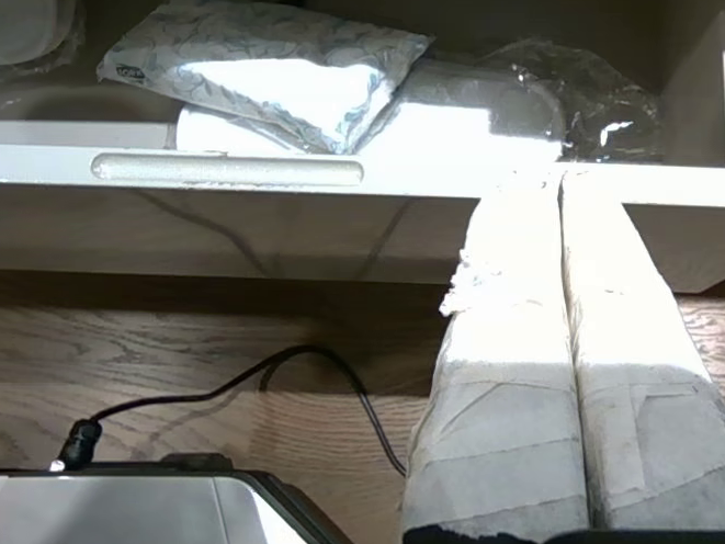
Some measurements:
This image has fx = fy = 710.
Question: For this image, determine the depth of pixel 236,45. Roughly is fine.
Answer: 0.47 m

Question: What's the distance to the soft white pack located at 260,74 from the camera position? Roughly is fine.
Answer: 0.46 m

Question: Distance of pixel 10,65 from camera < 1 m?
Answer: Yes

